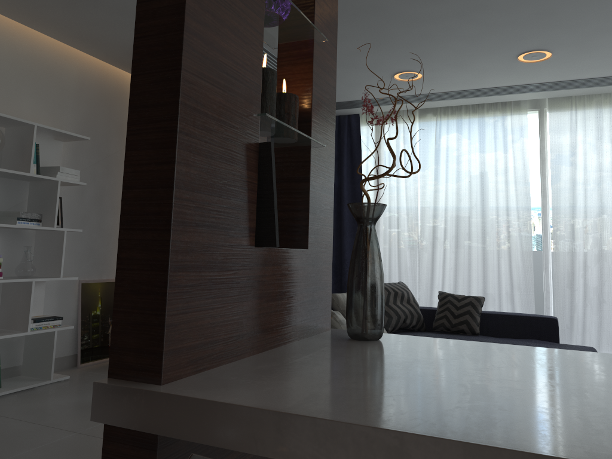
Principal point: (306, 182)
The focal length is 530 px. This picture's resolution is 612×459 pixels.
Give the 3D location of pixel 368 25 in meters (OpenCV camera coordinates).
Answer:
(0.43, -1.09, 3.66)

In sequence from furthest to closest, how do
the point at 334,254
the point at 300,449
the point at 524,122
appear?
the point at 334,254
the point at 524,122
the point at 300,449

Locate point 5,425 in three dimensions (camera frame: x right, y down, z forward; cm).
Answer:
(-163, 132, 286)

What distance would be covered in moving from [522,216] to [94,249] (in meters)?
4.03

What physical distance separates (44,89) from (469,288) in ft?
14.0

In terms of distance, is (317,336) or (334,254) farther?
(334,254)

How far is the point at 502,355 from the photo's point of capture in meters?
1.16

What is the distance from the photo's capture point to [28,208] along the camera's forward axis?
3.93m

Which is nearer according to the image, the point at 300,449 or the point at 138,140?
the point at 300,449

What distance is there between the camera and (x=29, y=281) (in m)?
3.63

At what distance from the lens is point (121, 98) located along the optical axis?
487 centimetres

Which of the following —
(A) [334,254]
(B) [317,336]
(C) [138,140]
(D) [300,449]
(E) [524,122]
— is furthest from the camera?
(A) [334,254]

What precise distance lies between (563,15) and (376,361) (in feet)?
10.4

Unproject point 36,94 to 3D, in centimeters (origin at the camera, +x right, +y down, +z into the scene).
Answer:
(-207, -67, 405)

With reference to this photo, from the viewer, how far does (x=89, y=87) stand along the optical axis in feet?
14.9

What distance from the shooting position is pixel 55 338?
12.4 feet

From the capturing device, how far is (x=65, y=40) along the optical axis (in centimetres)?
410

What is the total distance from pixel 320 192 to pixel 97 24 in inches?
119

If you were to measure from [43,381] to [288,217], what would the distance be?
3.21m

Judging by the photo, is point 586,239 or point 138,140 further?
point 586,239

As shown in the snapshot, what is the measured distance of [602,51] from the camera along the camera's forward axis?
3987mm

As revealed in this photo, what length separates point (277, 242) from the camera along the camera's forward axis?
43.9 inches

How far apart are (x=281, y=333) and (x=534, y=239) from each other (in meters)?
4.68
